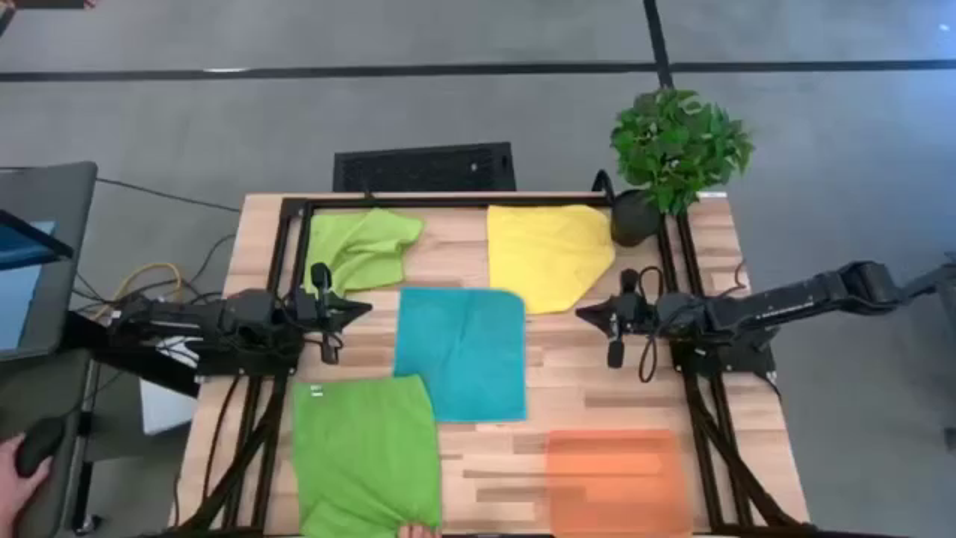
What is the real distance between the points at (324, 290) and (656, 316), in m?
0.617
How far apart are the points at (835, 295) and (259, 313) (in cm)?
92.7
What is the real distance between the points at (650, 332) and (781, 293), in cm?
22.4
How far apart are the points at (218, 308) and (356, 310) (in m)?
0.243
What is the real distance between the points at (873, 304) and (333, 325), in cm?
90.0
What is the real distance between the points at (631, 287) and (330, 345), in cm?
57.0
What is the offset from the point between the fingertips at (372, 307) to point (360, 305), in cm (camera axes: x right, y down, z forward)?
-2.0, -0.3, -0.9
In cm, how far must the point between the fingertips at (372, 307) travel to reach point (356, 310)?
3.1
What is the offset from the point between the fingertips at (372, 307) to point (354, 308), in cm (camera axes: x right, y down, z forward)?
-3.4, 0.3, 0.2
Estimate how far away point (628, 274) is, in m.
0.928
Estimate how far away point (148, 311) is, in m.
0.857
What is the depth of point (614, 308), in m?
0.934
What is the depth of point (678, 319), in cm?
79.3
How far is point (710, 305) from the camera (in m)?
0.858
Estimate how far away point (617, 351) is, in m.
0.866
